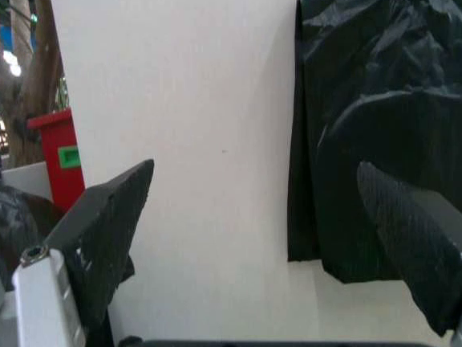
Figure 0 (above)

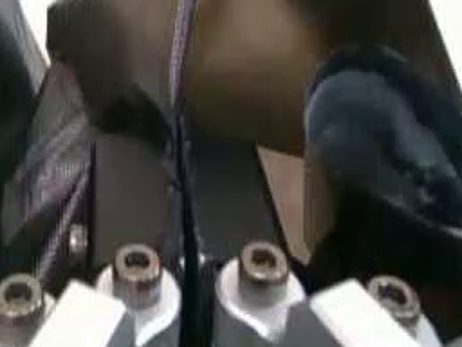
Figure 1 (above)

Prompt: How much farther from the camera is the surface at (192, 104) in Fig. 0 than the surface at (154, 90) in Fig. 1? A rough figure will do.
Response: 14 inches.

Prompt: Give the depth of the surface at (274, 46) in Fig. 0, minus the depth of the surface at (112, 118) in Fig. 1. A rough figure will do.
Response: 13 inches.

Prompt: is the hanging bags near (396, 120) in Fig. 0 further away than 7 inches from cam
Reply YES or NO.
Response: YES.

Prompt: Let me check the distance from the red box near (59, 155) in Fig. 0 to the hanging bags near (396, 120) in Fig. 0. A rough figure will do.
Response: About 28 inches.

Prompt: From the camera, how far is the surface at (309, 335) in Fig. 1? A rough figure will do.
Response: About 3 inches.

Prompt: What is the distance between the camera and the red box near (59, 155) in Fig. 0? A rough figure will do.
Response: About 25 inches.

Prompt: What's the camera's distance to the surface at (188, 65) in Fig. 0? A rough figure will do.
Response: About 18 inches.

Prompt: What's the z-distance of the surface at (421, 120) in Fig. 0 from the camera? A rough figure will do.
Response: About 16 inches.

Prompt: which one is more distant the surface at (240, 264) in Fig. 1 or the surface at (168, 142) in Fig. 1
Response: The surface at (168, 142) in Fig. 1.

